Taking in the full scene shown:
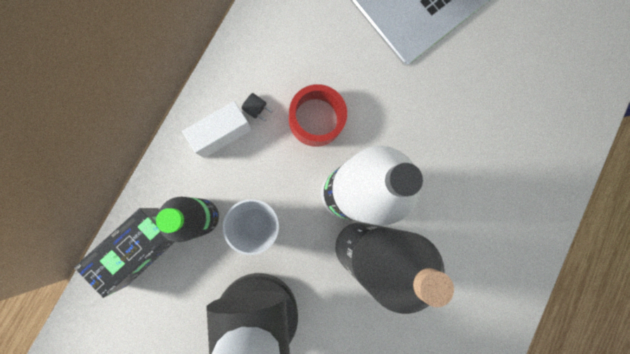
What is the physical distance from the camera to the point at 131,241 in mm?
501

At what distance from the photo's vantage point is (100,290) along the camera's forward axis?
0.491 metres

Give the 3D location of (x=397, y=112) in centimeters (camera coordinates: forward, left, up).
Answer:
(63.1, -15.2, 11.8)

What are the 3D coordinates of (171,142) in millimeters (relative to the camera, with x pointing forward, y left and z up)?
(593, 248, 60)

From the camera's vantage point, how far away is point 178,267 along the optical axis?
1.888 ft

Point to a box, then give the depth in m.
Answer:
(124, 253), 0.499 m

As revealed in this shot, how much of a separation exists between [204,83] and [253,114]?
0.353 ft

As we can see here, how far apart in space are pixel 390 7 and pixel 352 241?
1.455 feet

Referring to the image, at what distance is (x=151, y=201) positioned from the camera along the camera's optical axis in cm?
58.1

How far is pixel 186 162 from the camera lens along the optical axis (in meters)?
0.592

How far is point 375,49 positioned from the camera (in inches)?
25.14

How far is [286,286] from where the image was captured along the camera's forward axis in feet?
1.874

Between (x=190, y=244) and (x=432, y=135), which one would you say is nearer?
(x=190, y=244)

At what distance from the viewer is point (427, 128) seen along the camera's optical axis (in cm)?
63.4

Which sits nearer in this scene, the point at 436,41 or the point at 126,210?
the point at 126,210

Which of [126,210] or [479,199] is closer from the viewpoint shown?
[126,210]

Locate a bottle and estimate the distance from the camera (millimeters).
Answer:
[394,267], 338 millimeters

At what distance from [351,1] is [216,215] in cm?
46.0

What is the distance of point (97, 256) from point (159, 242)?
0.088 m
